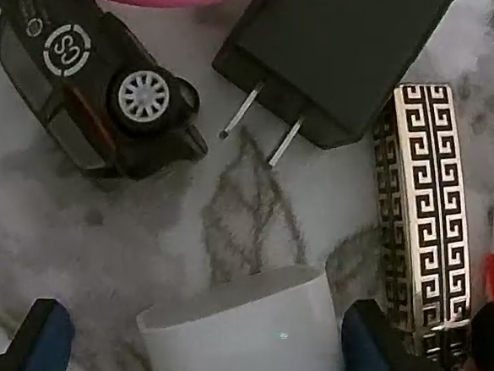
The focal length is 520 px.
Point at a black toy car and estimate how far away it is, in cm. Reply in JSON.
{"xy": [111, 108], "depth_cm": 9.8}
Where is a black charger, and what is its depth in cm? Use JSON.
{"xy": [323, 51], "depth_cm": 11.0}
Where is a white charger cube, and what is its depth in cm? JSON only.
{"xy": [247, 363], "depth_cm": 10.2}
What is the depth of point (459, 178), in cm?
12.6
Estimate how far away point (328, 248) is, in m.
0.133
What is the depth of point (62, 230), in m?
0.123
